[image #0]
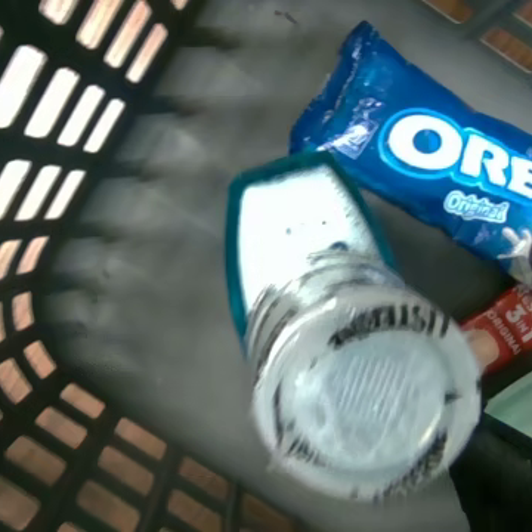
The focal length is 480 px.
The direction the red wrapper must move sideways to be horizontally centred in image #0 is left.
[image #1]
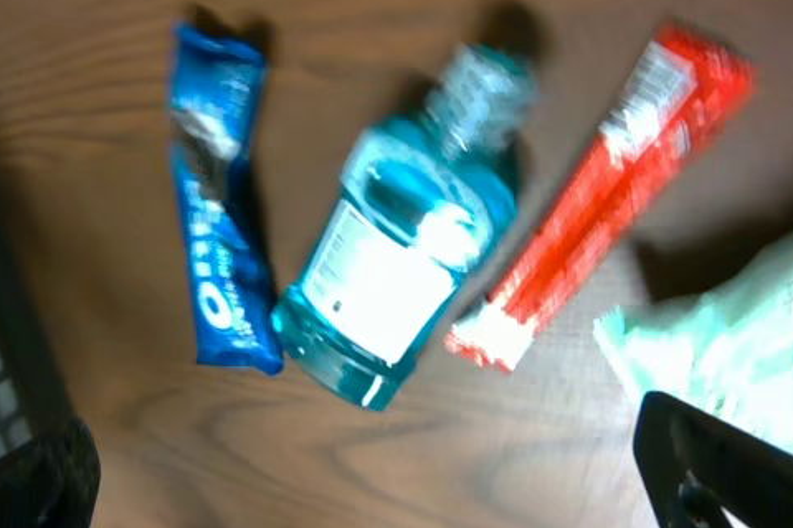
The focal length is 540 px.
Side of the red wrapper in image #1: right.
